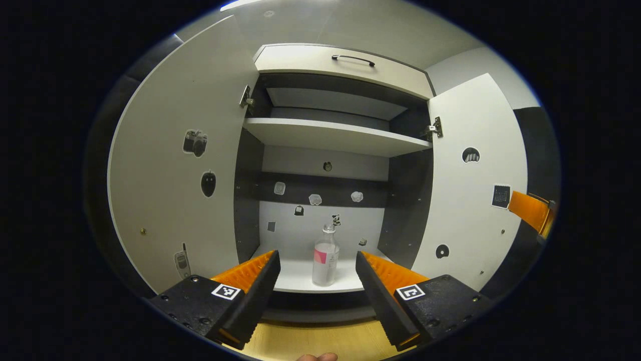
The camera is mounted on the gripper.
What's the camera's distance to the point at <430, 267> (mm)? about 253 mm
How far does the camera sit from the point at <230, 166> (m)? about 0.268 m
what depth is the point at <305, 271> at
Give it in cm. about 40.9 cm
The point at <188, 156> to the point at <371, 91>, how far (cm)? about 44.7 cm
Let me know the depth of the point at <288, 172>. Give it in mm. about 566 mm
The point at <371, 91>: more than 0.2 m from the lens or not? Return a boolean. true
